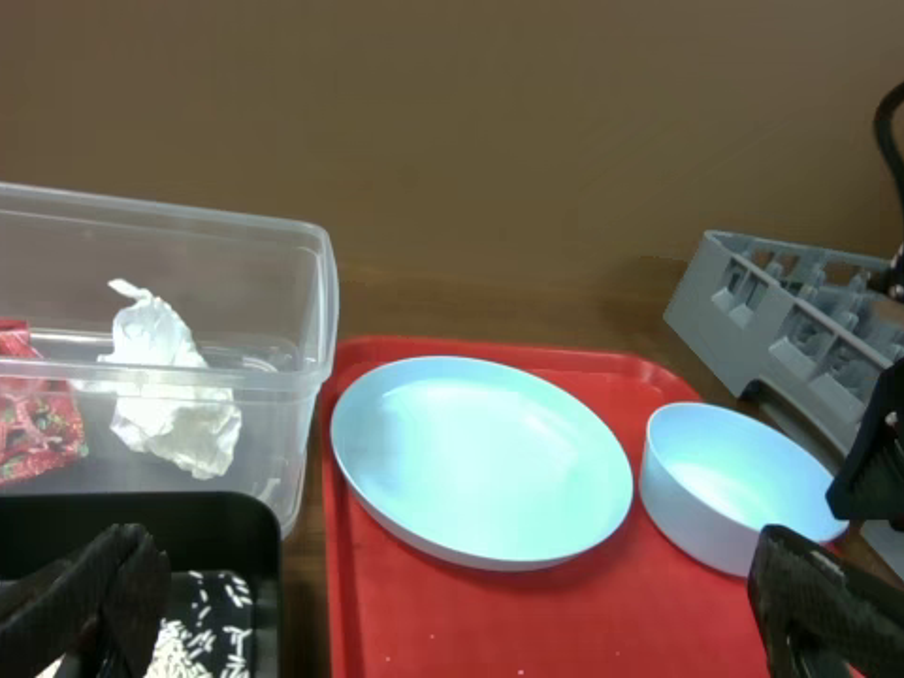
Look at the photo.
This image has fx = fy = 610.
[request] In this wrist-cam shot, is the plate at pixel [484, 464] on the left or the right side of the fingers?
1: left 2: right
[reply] 2
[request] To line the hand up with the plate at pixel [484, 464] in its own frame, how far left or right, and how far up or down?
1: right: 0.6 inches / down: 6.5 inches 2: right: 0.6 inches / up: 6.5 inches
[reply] 1
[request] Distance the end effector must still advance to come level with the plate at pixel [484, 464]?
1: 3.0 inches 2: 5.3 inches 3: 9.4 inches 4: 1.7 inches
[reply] 3
